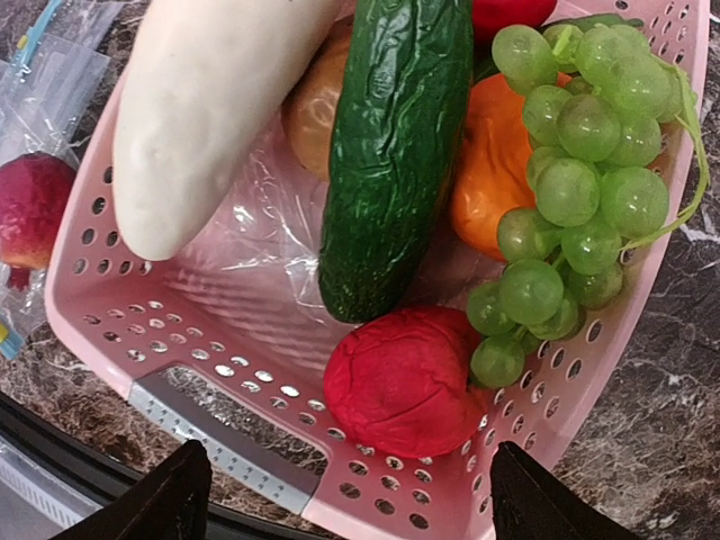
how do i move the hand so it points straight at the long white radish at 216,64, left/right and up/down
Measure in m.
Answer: left: 0.043, up: 0.101
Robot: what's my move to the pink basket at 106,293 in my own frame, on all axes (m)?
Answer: left: 0.122, up: 0.006, forward: 0.083
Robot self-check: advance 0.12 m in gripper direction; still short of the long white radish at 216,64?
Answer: nope
